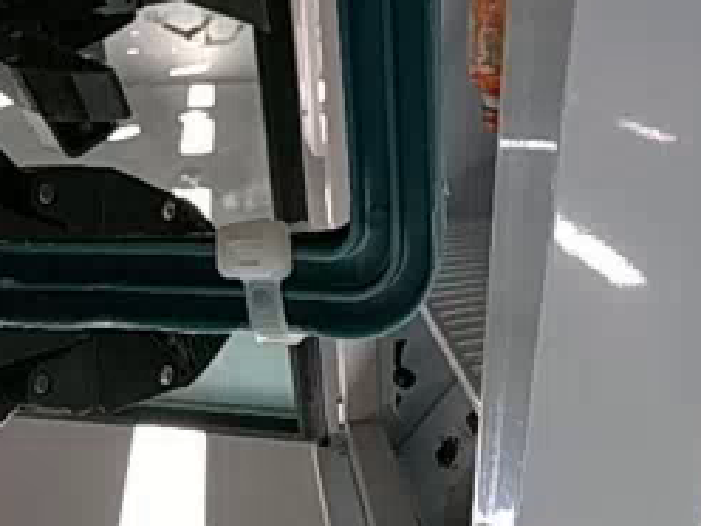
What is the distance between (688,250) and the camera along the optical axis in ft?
0.621

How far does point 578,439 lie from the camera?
8.63 inches

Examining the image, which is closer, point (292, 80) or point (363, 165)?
point (363, 165)

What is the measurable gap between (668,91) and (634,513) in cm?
17.8

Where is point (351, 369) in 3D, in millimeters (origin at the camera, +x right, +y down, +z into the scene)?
(4, 140, 809)

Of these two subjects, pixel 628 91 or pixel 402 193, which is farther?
pixel 628 91

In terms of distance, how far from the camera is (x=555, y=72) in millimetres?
164

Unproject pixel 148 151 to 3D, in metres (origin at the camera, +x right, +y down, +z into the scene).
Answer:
(-0.228, -0.128, 0.745)

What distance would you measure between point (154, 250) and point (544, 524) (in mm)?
205

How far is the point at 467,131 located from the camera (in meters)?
0.707

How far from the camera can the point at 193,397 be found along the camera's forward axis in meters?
0.906

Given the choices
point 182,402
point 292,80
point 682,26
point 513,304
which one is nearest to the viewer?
point 682,26

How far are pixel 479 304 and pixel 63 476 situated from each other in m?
1.856

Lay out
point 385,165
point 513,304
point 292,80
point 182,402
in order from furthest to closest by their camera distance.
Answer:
1. point 182,402
2. point 292,80
3. point 513,304
4. point 385,165

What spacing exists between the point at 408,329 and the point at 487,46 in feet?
1.287

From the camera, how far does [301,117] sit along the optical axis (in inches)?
26.94

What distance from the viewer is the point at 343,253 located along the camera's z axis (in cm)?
8.7

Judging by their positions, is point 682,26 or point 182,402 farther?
point 182,402

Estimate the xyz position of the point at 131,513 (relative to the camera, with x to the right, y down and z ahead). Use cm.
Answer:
(-69.8, 81.0, 204.1)

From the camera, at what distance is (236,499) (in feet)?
6.714

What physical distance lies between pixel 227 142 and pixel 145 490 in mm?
1671

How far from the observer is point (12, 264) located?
0.348 ft
